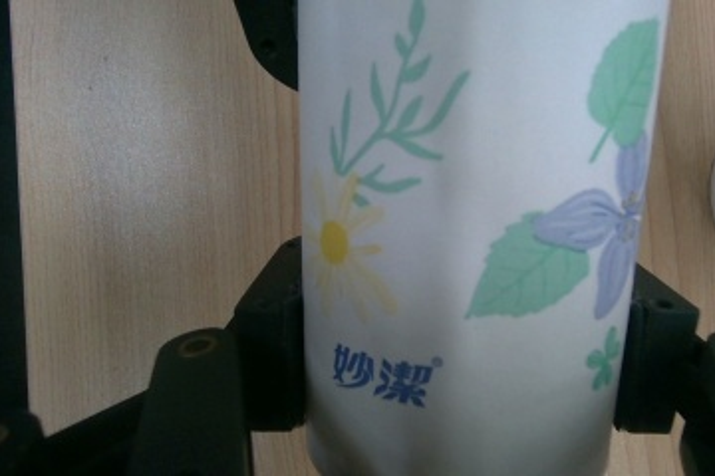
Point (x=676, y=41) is 0.0 centimeters above the work surface.
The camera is 15.4 centimeters above the work surface.
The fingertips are 4.3 centimeters off the work surface.
